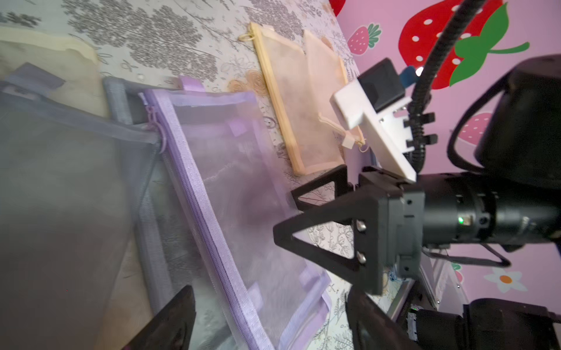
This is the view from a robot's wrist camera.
Query: What depth does the camera see the point at (291, 240) at? Spell it out.
Result: Sixteen centimetres
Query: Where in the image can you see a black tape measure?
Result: Not in frame
Query: Depth ordering question: the point at (279, 161) in front of the point at (192, 283) relative to the camera? Write 1 for yes and 0 for no.
Result: 0
Query: Point to any pouch.
Result: (231, 181)
